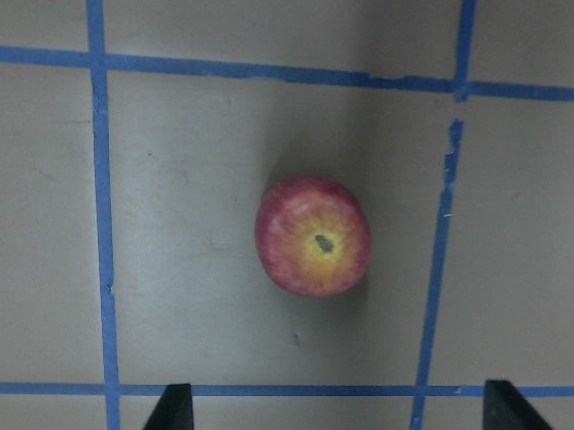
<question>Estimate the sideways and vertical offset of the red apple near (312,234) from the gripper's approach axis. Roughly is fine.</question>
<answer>The gripper should go 1 centimetre to the left and 4 centimetres up.</answer>
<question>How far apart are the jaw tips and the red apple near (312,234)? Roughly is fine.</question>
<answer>I'd put it at 13 centimetres.</answer>
